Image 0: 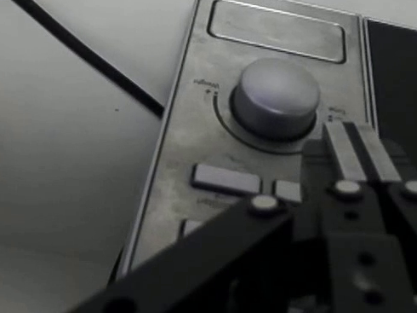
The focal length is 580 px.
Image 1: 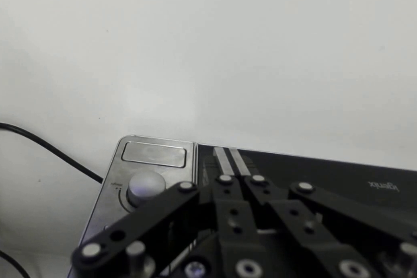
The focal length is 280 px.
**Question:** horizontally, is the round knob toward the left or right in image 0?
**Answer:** right

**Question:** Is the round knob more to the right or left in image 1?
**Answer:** left

